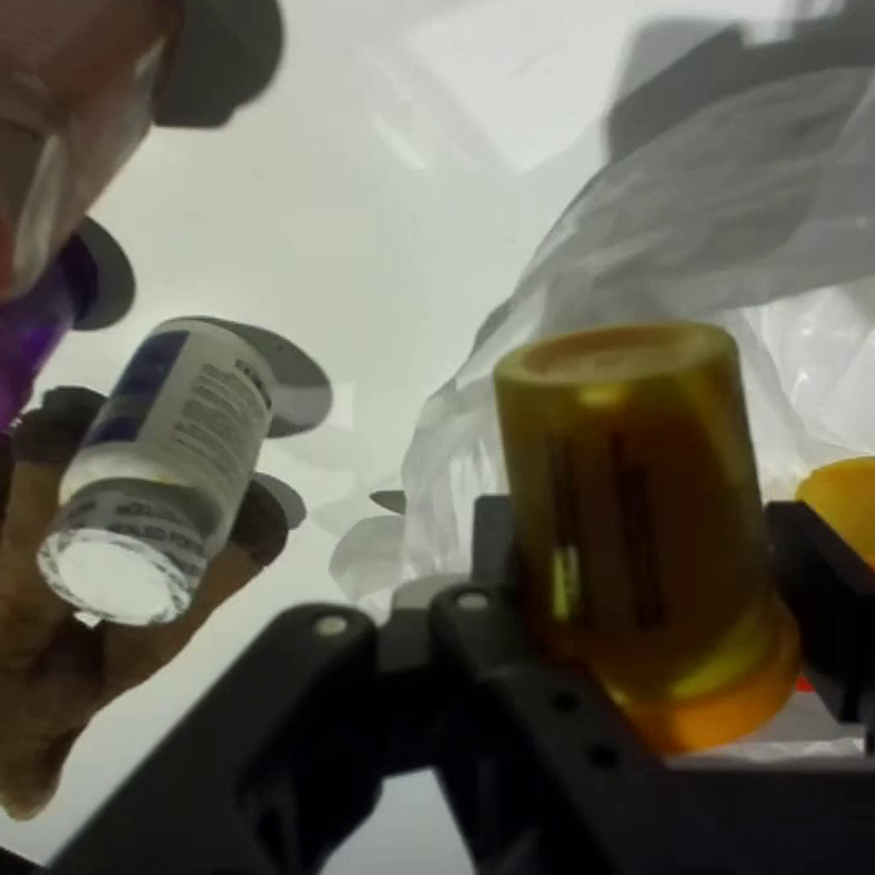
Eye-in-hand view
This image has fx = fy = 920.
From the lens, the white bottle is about 24.3 cm away.
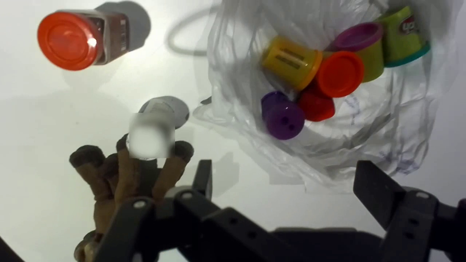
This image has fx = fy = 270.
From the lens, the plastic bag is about 34.3 cm away.
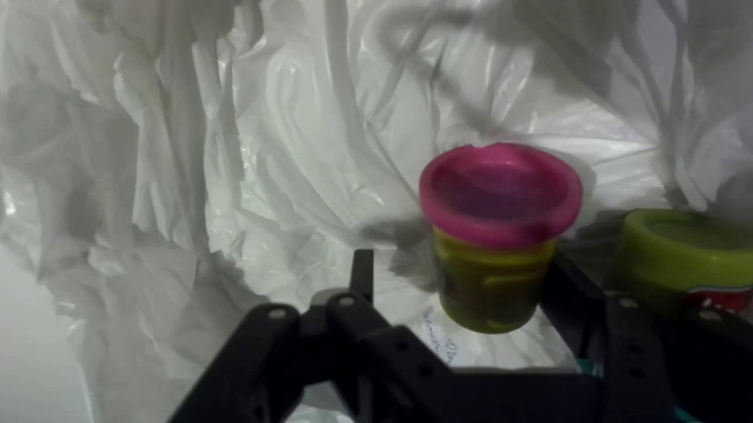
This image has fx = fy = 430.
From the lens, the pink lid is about 14.5 cm away.
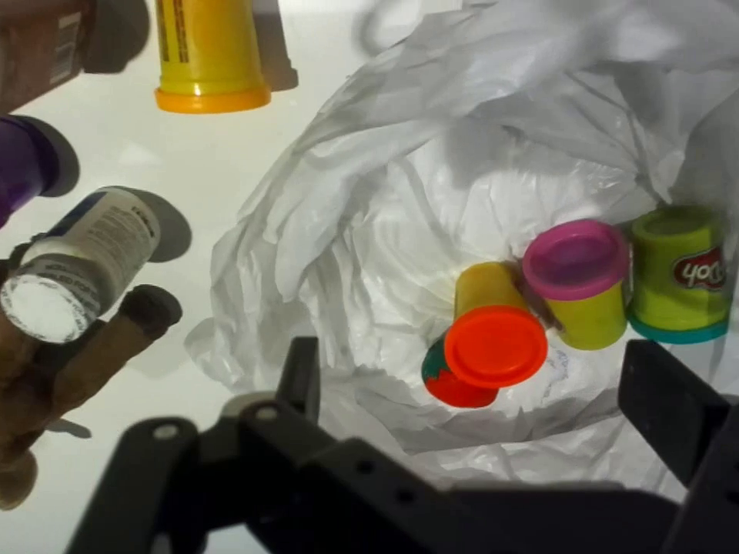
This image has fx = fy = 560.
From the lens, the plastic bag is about 27.0 cm away.
